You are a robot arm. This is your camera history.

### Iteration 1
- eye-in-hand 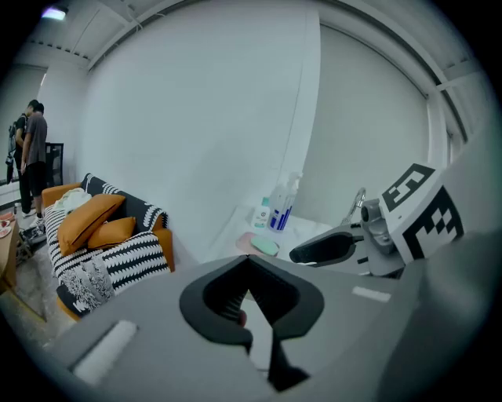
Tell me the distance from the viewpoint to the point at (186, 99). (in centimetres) 48
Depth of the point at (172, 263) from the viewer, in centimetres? 68
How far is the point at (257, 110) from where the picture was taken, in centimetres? 46
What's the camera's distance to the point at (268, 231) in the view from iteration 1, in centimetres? 46

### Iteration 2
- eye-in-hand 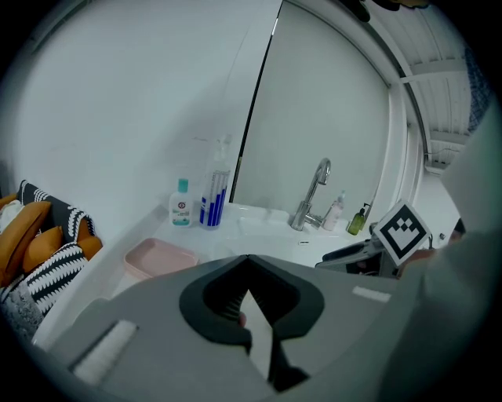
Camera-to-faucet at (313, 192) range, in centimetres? 39
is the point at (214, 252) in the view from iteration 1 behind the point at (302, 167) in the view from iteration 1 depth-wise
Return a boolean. false
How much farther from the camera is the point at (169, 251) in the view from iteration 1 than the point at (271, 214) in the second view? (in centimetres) 20
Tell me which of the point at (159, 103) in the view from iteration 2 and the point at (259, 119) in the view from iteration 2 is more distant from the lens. point at (259, 119) in the view from iteration 2
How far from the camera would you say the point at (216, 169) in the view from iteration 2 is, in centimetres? 27
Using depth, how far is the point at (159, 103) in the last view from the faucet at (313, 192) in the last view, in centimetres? 60
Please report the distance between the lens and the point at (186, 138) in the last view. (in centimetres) 32
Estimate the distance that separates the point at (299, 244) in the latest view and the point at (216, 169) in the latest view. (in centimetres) 36
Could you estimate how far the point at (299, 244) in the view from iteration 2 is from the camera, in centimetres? 38
